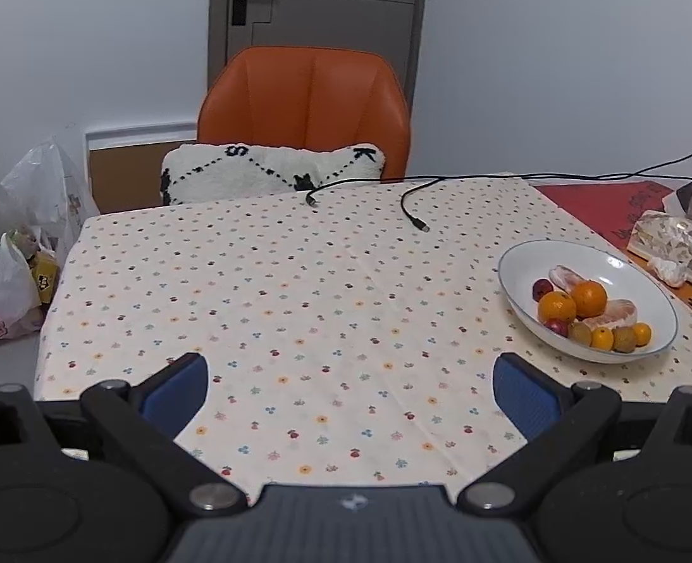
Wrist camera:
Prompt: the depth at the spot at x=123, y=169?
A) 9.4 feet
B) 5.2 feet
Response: B

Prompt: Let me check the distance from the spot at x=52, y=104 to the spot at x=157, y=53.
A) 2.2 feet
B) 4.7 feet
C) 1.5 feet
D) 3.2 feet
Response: C

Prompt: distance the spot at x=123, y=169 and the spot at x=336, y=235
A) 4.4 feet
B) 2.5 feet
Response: A

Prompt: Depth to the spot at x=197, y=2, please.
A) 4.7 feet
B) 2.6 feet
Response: A

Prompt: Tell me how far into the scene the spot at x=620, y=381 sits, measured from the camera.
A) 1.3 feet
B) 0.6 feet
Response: A

